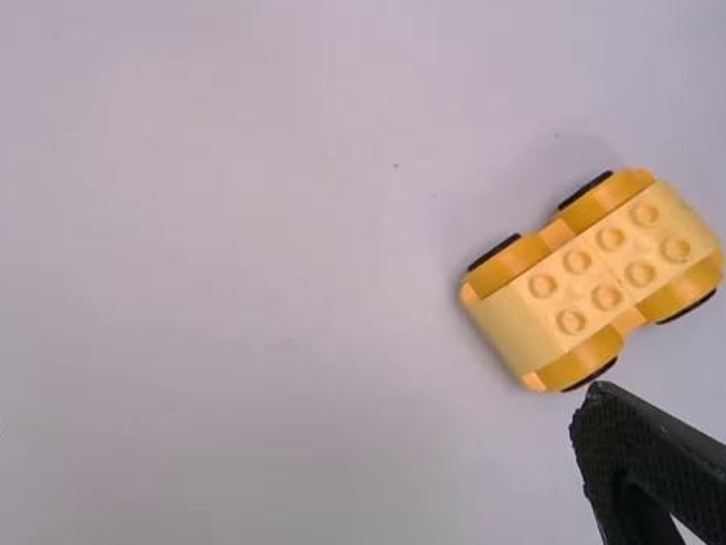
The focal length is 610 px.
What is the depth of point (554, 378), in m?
0.228
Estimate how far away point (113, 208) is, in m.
0.298
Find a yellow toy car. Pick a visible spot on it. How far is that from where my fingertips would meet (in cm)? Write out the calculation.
Where the fingertips would meet: pixel (279, 414), depth ≈ 9.5 cm
Yellow toy car: pixel (626, 257), depth ≈ 22.4 cm
Ahead = object depth - fingertip depth = 22.4 - 9.5 = 12.9 cm
Right of the fingertips ≈ 13.0 cm
Down from the fingertips ≈ -1.1 cm
Straight-line distance = √(ahead² + right² + down²) = √(12.9² + 13.0² + (-1.1)²) = 18.3 cm
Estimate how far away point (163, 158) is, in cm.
30.2
